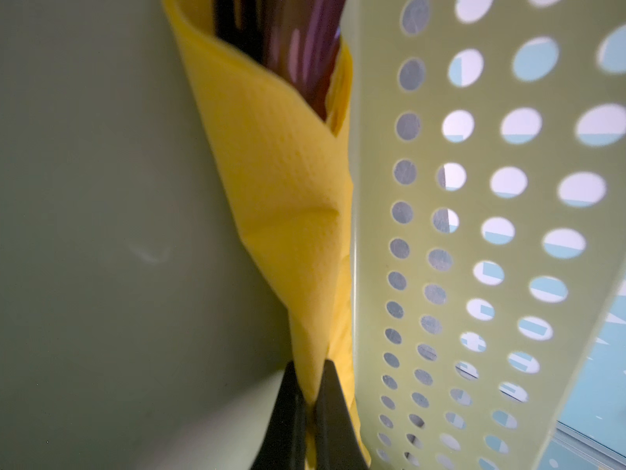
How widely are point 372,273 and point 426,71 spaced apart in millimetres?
77

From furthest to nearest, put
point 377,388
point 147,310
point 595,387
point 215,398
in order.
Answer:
point 595,387
point 377,388
point 215,398
point 147,310

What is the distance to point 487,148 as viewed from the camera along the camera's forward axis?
0.083 metres

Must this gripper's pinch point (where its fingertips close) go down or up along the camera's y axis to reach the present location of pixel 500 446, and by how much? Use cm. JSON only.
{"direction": "down", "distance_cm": 3.2}

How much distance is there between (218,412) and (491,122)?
122 mm

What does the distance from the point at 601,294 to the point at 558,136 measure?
4.5 cm

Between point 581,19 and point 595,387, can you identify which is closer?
point 581,19

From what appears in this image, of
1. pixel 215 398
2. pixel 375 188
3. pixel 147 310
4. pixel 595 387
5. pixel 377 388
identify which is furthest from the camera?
pixel 595 387

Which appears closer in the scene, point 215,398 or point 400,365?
point 215,398

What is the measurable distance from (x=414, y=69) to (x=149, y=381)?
0.387 feet

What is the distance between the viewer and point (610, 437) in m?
0.530

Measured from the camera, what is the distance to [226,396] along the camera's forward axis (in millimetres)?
87

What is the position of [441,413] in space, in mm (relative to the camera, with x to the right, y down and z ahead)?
(58, 74, 121)

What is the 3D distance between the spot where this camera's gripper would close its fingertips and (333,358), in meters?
0.012

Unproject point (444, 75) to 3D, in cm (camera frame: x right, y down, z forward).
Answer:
(4.3, -4.8, 8.4)

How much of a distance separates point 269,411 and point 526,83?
13.3 centimetres

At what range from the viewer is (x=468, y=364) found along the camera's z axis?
0.107m

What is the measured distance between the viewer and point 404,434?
0.451 feet

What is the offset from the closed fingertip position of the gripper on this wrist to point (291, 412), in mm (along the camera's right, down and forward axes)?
(-4, -5, -26)

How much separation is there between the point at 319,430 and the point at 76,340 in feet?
0.191

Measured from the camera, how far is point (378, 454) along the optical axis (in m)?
0.153

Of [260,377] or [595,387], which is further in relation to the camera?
[595,387]

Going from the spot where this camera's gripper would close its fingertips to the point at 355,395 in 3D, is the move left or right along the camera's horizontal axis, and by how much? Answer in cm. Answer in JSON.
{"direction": "right", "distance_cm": 2.6}

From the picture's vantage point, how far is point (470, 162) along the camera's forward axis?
0.087 metres

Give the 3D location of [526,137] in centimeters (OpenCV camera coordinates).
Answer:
(6.2, -2.7, 7.7)

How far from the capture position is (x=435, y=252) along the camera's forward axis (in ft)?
0.337

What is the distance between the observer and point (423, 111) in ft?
0.298
